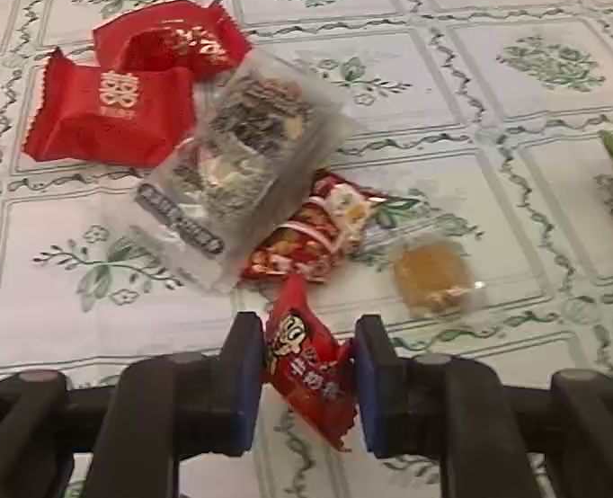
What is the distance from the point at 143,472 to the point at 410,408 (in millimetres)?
43

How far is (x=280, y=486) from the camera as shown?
17.5cm

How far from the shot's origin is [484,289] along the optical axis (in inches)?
8.53

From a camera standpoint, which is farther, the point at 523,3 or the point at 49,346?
the point at 523,3

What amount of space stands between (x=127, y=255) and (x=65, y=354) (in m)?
0.042

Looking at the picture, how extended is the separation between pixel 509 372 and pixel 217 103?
0.434 ft

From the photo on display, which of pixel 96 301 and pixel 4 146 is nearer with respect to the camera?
pixel 96 301

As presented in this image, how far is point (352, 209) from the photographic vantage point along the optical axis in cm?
21.6

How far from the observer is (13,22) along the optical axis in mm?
314

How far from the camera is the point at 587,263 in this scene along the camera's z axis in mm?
223

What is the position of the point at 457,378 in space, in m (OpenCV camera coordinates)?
(0.022, 0.020, 0.099)

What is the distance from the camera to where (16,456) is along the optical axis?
0.244 feet

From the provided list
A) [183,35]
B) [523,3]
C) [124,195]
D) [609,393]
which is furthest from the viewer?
[523,3]

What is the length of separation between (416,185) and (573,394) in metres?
0.163

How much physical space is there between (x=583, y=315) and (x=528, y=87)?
122 mm

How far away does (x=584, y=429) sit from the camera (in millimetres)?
81

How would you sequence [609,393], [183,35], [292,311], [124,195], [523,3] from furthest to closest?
[523,3] > [183,35] > [124,195] > [292,311] > [609,393]

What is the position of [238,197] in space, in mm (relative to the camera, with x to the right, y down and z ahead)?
(-22, -16, 213)

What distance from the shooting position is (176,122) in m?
0.241

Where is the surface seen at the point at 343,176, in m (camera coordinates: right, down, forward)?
(0.014, -0.027, 0.249)

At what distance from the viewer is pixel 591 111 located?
0.905 ft

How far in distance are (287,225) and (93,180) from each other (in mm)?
82

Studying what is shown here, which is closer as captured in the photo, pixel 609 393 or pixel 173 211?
pixel 609 393
